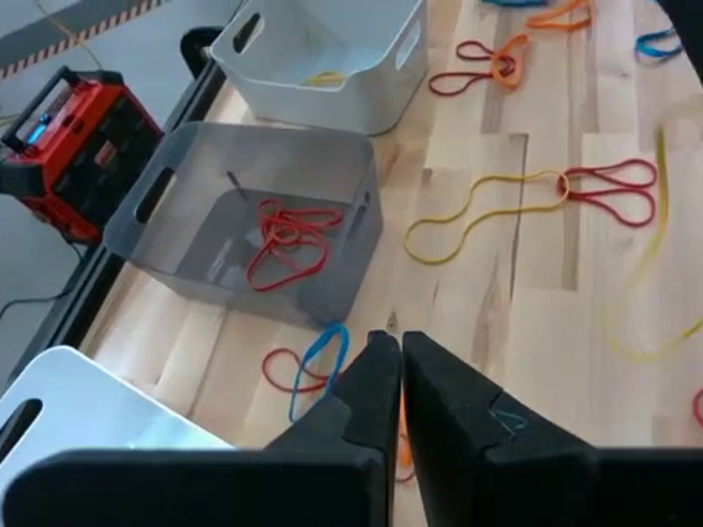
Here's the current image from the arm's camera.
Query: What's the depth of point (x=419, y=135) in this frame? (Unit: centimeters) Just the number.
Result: 45.3
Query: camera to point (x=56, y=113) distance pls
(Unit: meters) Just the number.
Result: 1.560
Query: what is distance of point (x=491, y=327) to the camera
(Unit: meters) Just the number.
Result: 0.337
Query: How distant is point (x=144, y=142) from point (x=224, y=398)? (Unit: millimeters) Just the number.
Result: 1683
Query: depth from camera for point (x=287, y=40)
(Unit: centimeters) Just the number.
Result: 55.2
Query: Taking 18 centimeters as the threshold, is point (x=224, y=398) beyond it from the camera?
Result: Yep.
